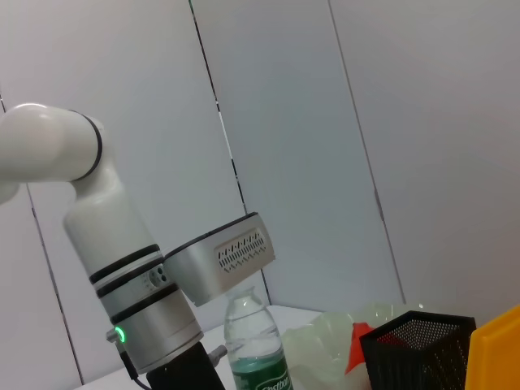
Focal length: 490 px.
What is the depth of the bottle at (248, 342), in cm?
50.8
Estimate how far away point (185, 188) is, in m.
1.009
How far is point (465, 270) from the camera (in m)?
0.636
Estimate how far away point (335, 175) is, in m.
0.801
